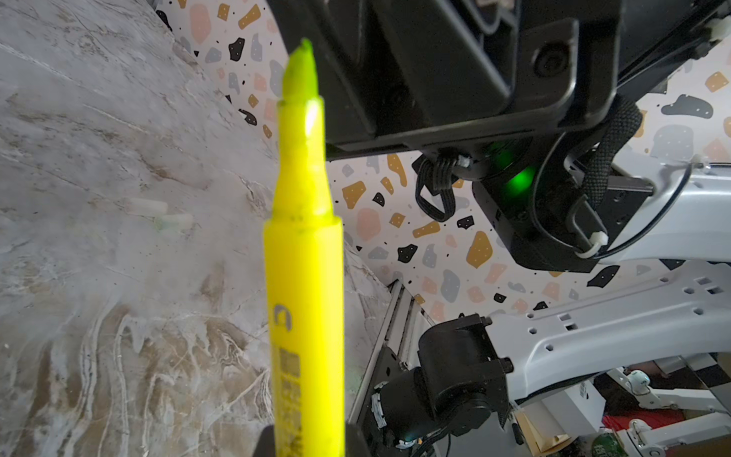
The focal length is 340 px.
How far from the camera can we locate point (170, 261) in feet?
0.967

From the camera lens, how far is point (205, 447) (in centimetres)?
22.2

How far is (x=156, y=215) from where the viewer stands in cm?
31.3

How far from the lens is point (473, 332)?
1.165ft

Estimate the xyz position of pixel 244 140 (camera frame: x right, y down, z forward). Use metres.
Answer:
(-0.207, -0.137, 0.559)

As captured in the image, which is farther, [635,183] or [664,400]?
[664,400]

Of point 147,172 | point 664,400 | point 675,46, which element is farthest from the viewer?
point 664,400

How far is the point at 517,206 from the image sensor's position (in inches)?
8.19

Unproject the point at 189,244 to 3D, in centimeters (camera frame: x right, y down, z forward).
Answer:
(-18.3, 1.6, 32.5)

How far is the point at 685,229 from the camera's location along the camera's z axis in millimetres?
247

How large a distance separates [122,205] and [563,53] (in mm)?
341

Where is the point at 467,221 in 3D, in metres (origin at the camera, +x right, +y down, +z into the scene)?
(0.177, -0.008, 0.646)

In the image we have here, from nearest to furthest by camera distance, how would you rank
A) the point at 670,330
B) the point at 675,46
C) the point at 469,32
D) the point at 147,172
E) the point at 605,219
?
the point at 469,32
the point at 675,46
the point at 605,219
the point at 670,330
the point at 147,172

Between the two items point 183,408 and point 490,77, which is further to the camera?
point 183,408

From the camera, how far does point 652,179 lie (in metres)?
0.243

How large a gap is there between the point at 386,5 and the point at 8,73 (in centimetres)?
40.9

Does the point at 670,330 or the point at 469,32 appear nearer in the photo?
the point at 469,32

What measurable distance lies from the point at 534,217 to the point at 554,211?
0.011 metres

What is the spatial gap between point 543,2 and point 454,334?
0.985 feet

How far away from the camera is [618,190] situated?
222 millimetres

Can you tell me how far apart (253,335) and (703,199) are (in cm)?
34.4

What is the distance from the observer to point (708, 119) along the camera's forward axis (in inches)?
21.76

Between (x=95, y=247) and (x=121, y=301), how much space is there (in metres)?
0.050
